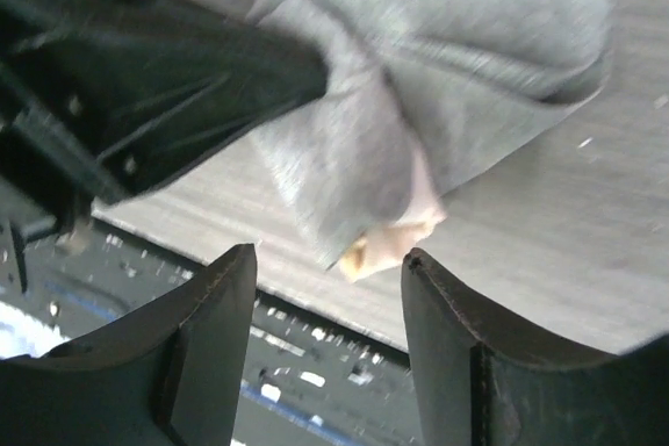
Centering the tool tip on the grey cloth seen at 448,5 calls for a sideways translation of 40 mm to the right.
To be level with the grey cloth seen at 448,5, the gripper must still advance 70 mm.
